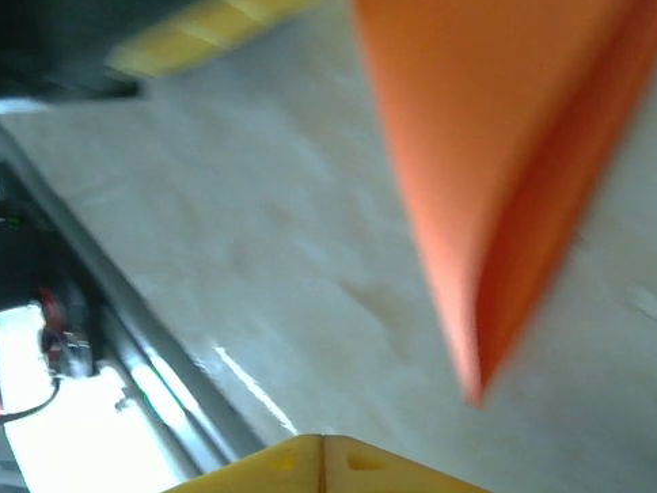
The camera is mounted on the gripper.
The distance from the camera to the spot at 140,102 exceeds that to the spot at 52,78 by 4.5 in.
From the lens, the spot at 422,152 is about 4.4 in away.
Ranking the spot at 68,112 and the spot at 371,347 by depth, the farther comes out as the spot at 68,112.
The distance from the camera to the spot at 375,207 is 5.0 in.
Measured point to point, the spot at 428,409 and the spot at 140,102 are 6.2 in apart.
From the viewpoint of this photo, the spot at 428,409 is 5.0 in away.
